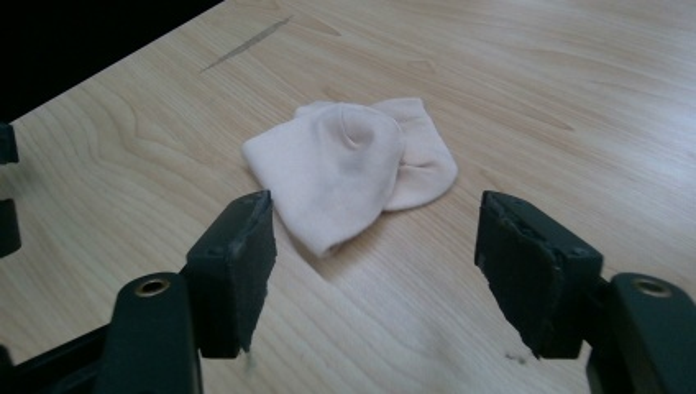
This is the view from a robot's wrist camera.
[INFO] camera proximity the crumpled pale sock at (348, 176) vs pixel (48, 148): the crumpled pale sock at (348, 176)
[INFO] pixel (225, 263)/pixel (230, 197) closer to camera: pixel (225, 263)
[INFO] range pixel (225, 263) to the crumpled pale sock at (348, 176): 11.2 cm
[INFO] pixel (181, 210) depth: 19.6 cm
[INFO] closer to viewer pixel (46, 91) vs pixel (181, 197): pixel (181, 197)
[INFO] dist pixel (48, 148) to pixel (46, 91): 10.3 cm
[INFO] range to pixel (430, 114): 21.8 cm
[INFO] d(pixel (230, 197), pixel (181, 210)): 2.8 cm
